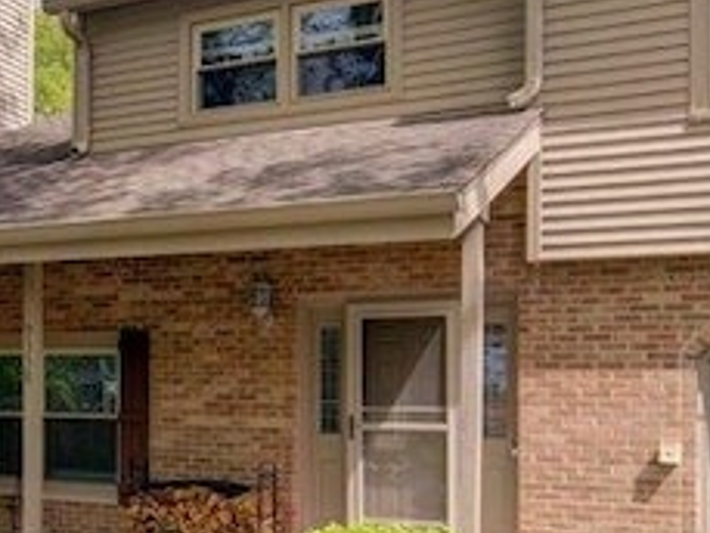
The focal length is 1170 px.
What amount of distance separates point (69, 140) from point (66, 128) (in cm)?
114

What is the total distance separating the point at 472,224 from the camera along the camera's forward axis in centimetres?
720

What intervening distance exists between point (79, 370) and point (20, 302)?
92 centimetres

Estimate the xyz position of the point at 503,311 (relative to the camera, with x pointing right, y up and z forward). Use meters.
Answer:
(1.13, -0.34, 8.78)

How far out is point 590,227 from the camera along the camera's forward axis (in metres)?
8.24

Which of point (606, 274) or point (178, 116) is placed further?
point (178, 116)

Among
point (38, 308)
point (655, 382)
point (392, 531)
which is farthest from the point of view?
point (38, 308)

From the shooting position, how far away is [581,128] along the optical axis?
8.34m

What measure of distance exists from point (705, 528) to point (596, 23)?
11.9 feet

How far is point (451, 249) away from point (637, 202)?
1.57m

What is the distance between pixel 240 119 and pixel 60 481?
3750 mm

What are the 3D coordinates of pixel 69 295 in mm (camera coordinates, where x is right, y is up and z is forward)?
(-2595, -262, 11106)

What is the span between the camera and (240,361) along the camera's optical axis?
32.6 ft

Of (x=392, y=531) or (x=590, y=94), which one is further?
(x=590, y=94)

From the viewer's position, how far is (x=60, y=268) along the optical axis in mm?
11202

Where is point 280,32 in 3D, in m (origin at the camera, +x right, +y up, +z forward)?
(-0.63, 2.04, 10.24)

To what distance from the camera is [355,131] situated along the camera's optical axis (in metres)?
9.53

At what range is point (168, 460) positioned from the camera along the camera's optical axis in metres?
10.3

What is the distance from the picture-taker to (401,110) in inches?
372

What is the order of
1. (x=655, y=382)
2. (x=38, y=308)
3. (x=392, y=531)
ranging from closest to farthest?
(x=392, y=531)
(x=655, y=382)
(x=38, y=308)

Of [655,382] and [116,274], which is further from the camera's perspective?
[116,274]

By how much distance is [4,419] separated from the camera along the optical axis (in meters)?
11.7

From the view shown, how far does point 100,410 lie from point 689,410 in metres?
5.51
